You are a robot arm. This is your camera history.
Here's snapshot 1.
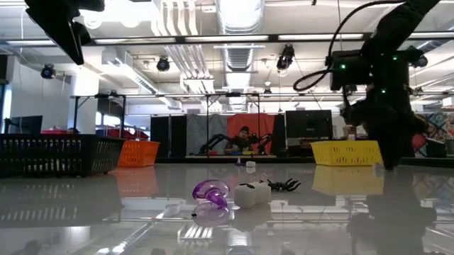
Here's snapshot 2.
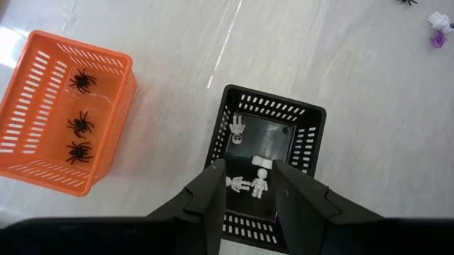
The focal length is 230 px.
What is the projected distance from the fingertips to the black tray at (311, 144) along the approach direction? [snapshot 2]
Around 13.2cm forward.
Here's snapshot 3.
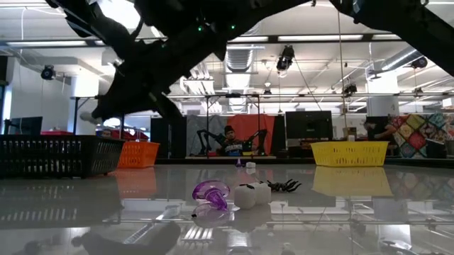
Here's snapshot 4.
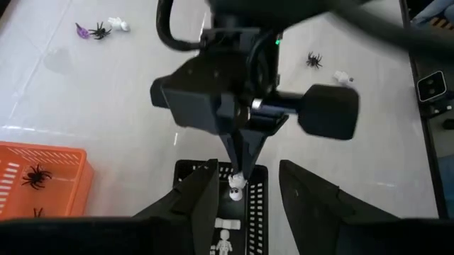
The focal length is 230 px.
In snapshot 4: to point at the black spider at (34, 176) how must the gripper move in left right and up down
Move 25.9cm to the left and 9.9cm down.
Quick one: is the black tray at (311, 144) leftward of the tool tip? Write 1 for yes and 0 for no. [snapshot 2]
0
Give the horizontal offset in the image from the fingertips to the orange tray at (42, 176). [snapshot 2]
20.3cm to the left, more or less.
